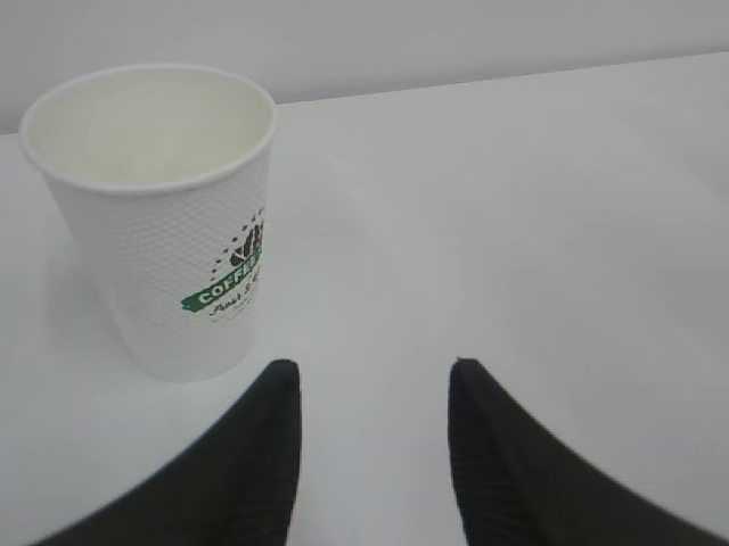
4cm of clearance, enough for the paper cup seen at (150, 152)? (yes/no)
No
